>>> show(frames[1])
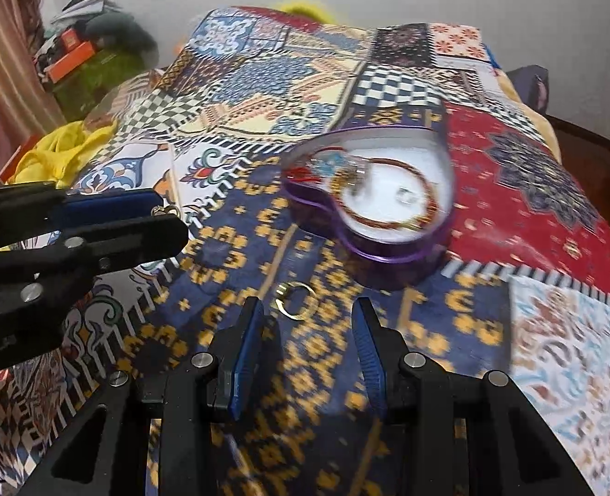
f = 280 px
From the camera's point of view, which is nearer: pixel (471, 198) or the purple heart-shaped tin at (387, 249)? The purple heart-shaped tin at (387, 249).
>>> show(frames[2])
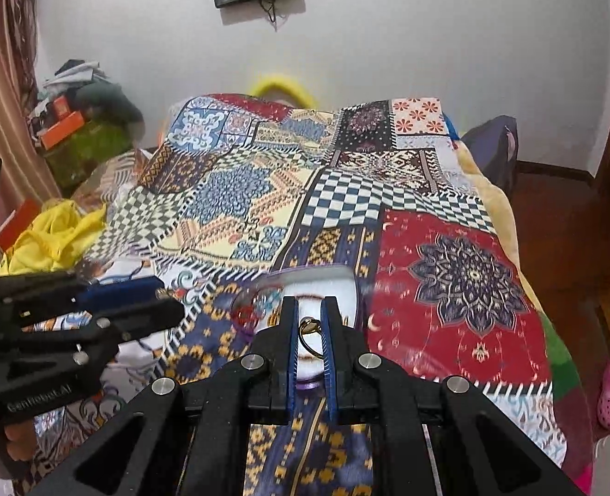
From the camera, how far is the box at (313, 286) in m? 0.225 meters.
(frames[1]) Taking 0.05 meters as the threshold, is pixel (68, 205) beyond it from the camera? Yes.
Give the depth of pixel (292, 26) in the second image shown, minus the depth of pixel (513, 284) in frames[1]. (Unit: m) 0.915 meters.
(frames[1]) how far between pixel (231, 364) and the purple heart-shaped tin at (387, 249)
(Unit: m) 0.073 meters.
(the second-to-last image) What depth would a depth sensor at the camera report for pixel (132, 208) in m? 0.118 meters.
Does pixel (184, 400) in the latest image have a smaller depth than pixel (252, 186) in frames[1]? Yes.
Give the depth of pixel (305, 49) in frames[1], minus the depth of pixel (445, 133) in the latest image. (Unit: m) -0.110 meters.
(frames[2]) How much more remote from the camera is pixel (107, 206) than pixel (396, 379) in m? 0.580 meters.
